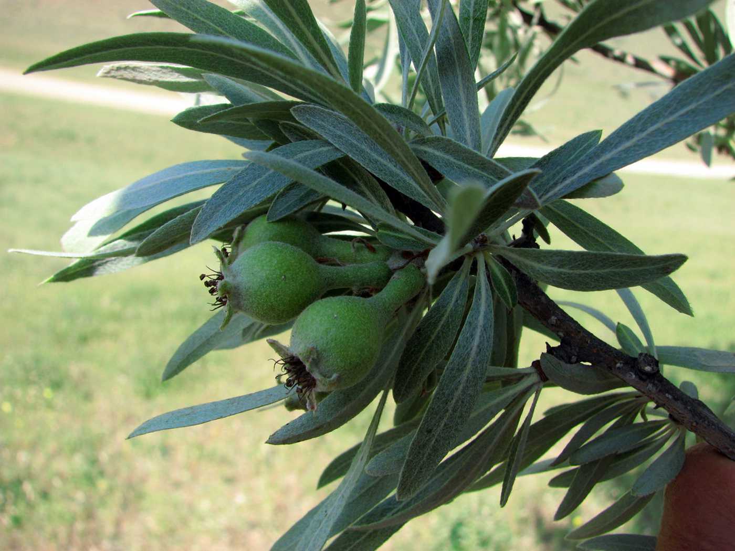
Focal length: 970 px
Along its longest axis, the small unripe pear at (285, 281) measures 37 millimeters.
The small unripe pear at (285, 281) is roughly 16 millimeters across.
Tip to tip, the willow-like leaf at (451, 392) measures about 52 millimeters.
